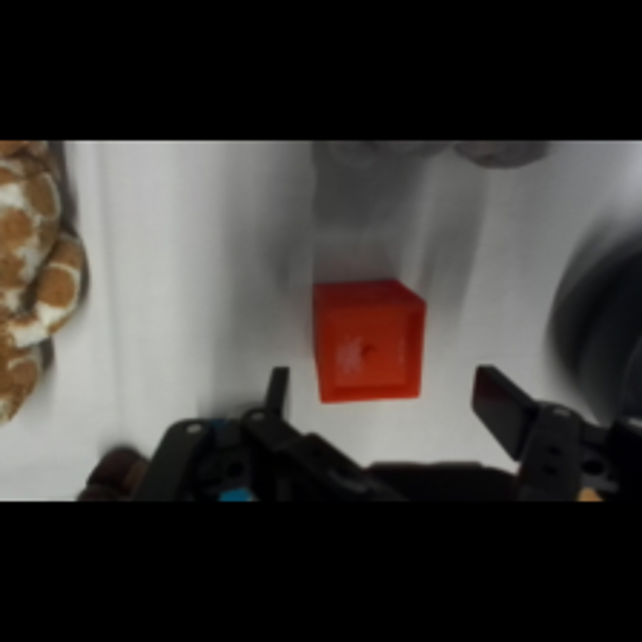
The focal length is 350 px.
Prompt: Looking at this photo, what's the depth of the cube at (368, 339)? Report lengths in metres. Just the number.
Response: 0.179

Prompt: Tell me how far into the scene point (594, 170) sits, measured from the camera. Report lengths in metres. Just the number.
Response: 0.205

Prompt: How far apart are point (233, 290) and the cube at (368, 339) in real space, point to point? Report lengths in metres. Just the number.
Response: 0.093

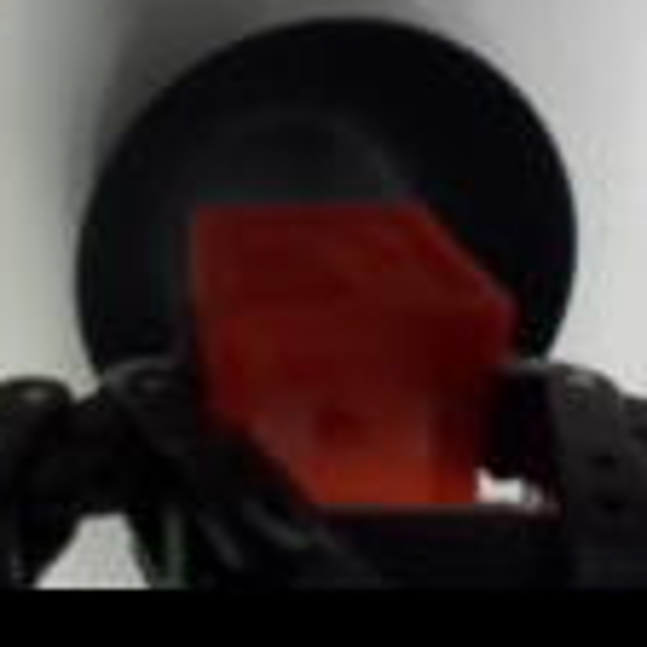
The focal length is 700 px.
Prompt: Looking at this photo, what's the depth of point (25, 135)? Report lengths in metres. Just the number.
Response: 0.257

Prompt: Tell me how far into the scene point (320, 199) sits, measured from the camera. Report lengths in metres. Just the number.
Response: 0.294

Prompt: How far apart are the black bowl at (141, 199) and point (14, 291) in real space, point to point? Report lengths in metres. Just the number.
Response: 0.076

